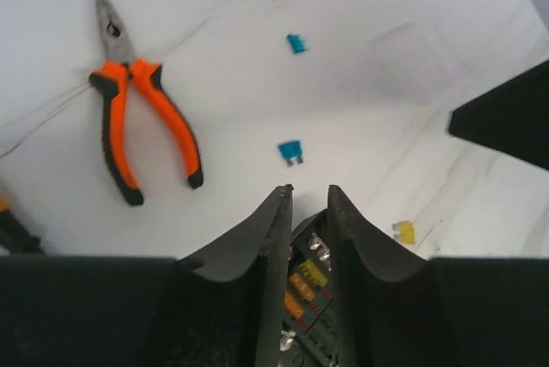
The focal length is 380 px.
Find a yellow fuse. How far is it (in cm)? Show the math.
Location: (300, 284)
Edge pixels: (292, 275), (311, 299)
Span in pixels = √((311 - 292)² + (299 - 275)²) = 31 px
Actual span ≈ 1.9 cm
Depth = focal length · actual span / span in pixels = 380 · 1.9 / 31 = 23.3 cm
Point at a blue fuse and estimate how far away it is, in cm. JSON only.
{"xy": [295, 41], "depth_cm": 34.3}
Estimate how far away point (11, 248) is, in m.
0.193
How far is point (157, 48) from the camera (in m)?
0.283
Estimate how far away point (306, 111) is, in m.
0.323
